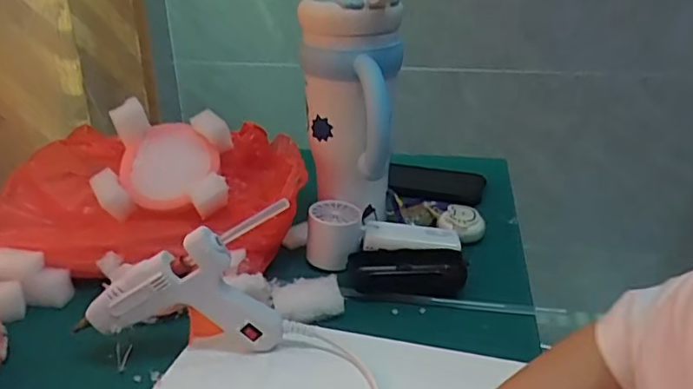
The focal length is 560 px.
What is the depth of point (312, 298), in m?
0.49
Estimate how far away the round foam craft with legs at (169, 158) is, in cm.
55.4
